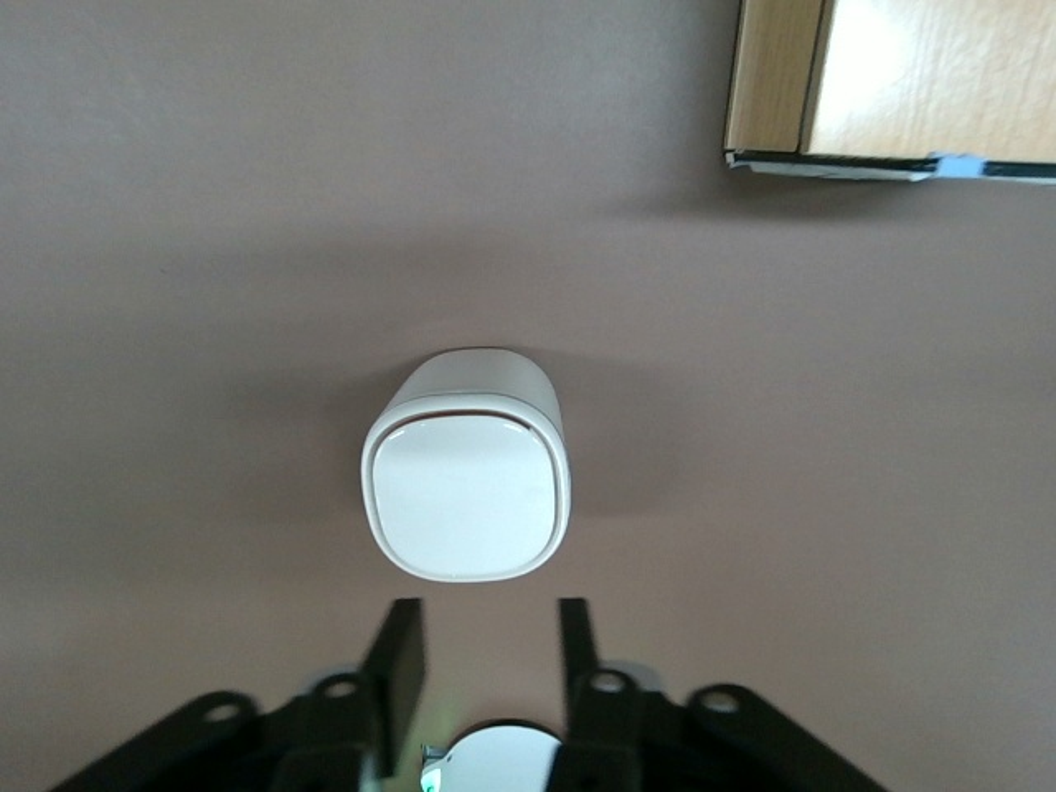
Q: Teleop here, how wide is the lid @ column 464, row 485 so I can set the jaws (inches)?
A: approximately 4.8 inches
